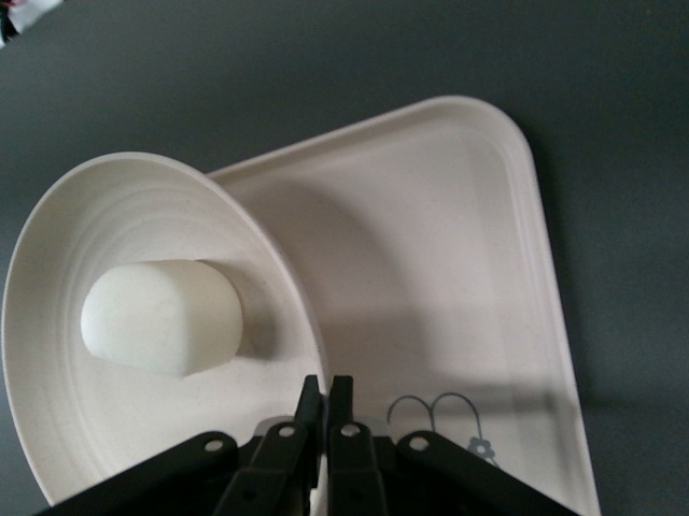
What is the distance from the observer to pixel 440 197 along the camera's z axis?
17.7 centimetres

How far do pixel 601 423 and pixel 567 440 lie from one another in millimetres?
14

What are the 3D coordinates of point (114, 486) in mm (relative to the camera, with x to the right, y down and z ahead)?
(-55, 53, 97)

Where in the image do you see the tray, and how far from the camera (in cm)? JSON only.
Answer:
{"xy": [452, 215], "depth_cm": 17.5}

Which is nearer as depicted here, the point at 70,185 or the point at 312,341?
the point at 312,341

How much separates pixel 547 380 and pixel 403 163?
0.347ft

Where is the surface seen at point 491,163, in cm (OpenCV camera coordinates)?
(5.8, -3.9, 16.8)

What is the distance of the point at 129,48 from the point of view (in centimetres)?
25.6

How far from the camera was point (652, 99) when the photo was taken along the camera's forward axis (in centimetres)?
14.8

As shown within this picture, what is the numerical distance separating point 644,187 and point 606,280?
0.036m

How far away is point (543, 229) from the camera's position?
15.9cm

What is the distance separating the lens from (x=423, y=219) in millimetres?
181

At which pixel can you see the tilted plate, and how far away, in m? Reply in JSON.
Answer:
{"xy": [54, 431], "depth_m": 0.222}

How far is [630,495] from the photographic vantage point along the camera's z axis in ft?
0.498

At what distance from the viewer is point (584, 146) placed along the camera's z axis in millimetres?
157

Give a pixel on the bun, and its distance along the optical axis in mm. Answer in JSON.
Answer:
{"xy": [163, 316], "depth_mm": 157}

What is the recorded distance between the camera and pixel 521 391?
0.164m

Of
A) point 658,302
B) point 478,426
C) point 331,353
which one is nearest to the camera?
point 658,302

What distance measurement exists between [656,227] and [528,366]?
0.224 feet

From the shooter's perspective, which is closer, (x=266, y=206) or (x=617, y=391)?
(x=617, y=391)
